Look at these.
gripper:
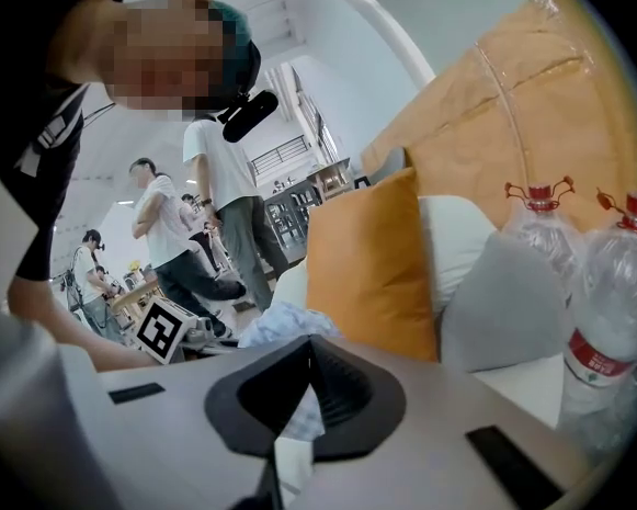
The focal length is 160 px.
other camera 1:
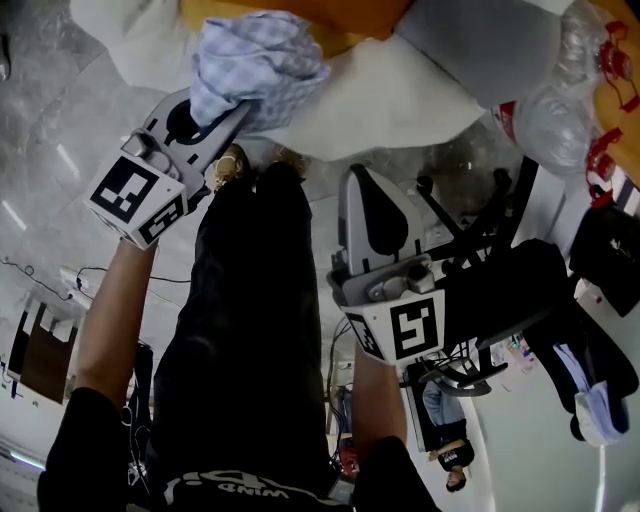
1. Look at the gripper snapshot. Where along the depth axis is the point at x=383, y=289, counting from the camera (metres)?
about 0.335 m
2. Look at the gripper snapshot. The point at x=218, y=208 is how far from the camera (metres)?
about 0.943 m
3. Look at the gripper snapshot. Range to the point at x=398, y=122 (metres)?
about 0.877 m
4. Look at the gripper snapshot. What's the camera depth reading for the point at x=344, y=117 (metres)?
about 1.706 m
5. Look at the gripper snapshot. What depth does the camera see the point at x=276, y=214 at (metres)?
about 2.628 m
